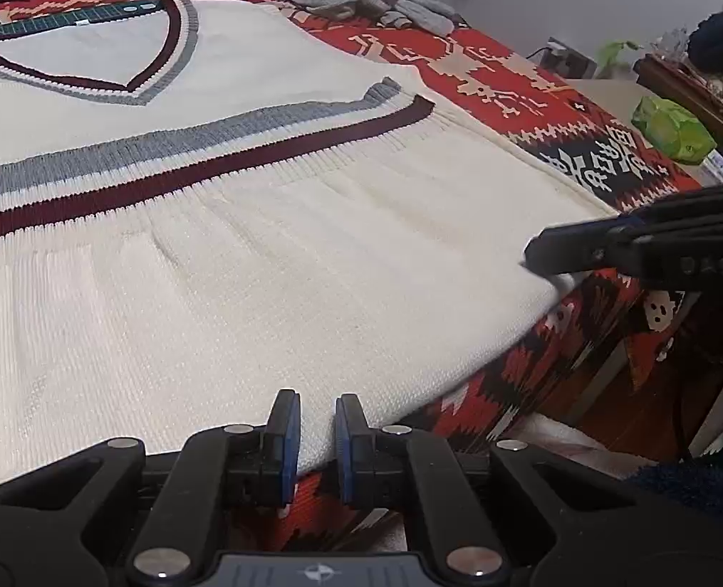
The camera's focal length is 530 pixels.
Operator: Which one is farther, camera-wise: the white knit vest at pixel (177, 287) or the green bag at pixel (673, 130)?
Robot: green bag
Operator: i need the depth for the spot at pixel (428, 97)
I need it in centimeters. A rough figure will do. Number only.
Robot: 36
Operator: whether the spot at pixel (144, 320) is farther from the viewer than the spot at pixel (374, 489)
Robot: Yes.
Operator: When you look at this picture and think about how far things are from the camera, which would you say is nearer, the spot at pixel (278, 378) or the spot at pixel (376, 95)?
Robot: spot at pixel (278, 378)
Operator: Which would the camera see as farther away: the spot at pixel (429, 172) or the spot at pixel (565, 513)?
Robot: spot at pixel (429, 172)
